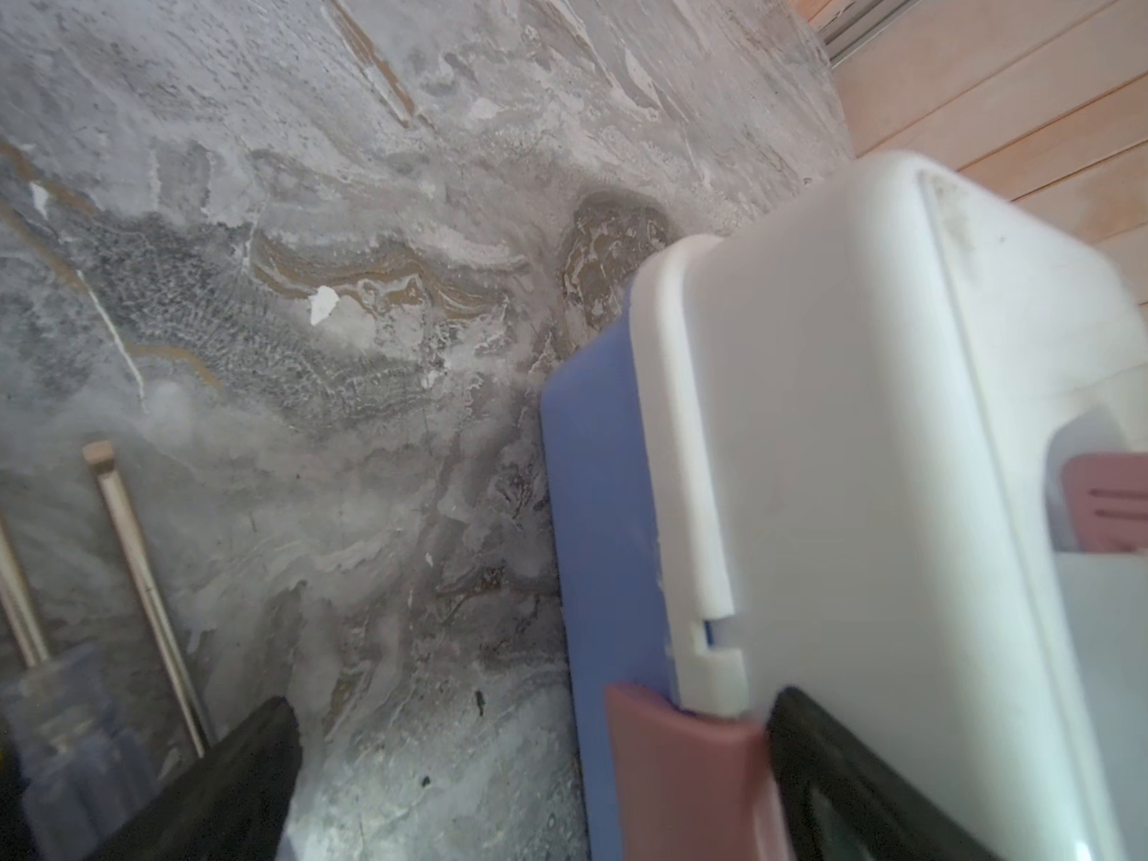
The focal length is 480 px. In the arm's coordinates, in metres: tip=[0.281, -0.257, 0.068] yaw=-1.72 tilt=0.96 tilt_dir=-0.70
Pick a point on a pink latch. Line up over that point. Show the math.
Pink latch: pixel (684, 768)
Going straight down, the gripper lands at: (406, 686)
Offset right in the picture: about 0.034 m
Offset up in the picture: about -0.011 m
Picture right, in the arm's axes = (cos(yaw), sin(yaw)) = (cos(-1.72), sin(-1.72)) = (-0.149, -0.989)
Picture up, in the arm's axes = (-sin(yaw), cos(yaw)) = (0.989, -0.149)
Move = offset right * picture right + offset up * picture up = 0.034 * (-0.149, -0.989) + (-0.011) * (0.989, -0.149) = (-0.016, -0.032) m
Goal = tip + move = (0.281, -0.257) + (-0.016, -0.032) = (0.265, -0.289) m
Distance to move = sqrt((-0.016)^2 + (-0.032)^2) = 0.036 m
Already lined up (within 0.02 m)? 0.036 >= 0.02, so no
